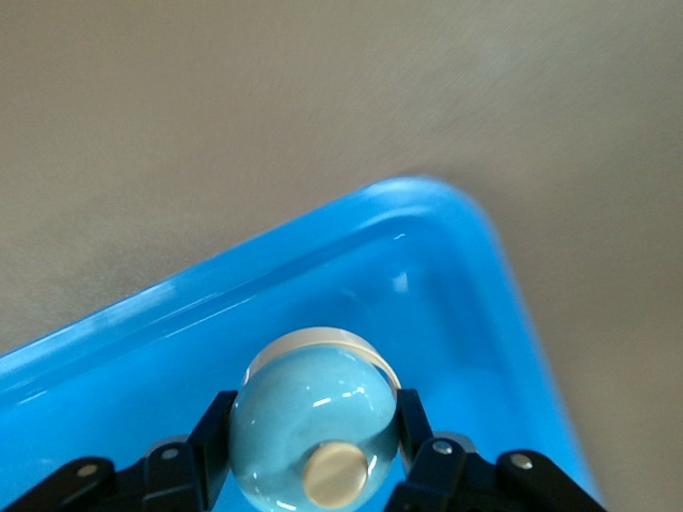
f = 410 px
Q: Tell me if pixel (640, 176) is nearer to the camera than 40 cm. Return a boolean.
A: True
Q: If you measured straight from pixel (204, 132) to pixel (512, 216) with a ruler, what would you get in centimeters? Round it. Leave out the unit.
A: 14
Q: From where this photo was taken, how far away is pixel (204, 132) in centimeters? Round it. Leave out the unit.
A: 18
